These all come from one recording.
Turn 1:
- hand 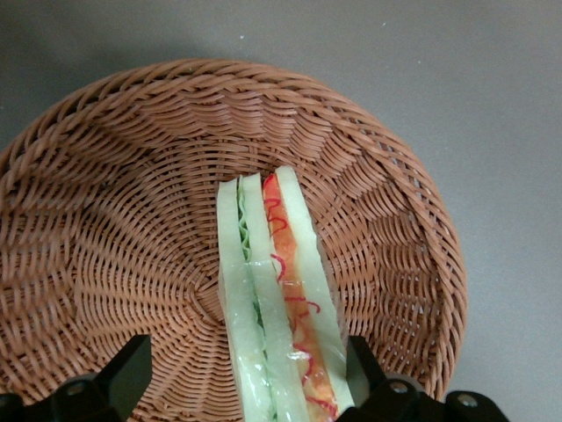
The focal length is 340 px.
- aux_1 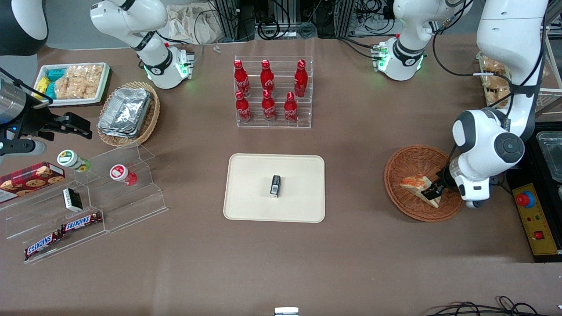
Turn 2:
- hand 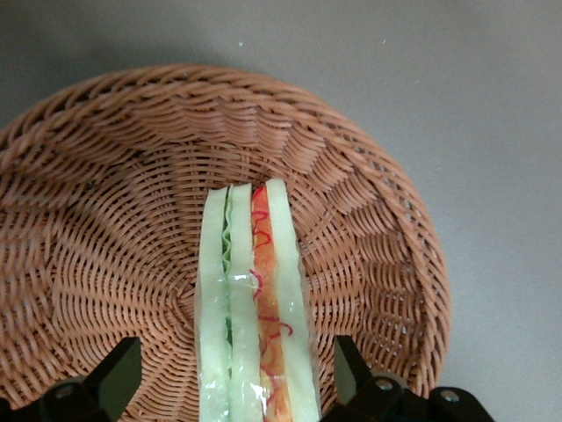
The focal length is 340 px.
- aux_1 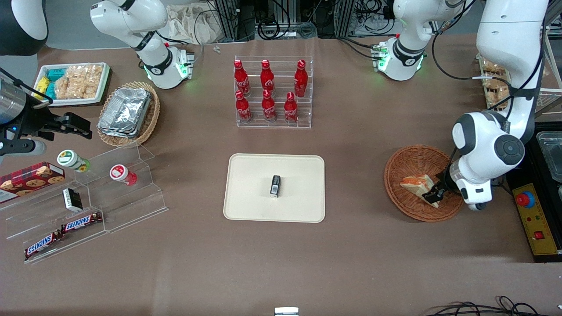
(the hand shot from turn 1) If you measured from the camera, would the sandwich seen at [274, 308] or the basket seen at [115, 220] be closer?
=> sandwich
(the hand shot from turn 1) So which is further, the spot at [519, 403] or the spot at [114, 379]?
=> spot at [519, 403]
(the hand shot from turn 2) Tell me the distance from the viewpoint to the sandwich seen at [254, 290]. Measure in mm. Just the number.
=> 155
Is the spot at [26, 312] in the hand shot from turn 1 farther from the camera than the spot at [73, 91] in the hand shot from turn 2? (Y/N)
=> Y.
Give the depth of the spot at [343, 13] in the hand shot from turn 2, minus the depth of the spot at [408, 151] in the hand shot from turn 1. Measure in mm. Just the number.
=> 39
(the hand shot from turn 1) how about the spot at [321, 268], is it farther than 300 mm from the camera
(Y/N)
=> N.
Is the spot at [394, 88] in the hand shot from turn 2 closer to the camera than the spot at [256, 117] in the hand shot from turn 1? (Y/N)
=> N.
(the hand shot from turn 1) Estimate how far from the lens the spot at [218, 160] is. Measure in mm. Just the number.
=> 222
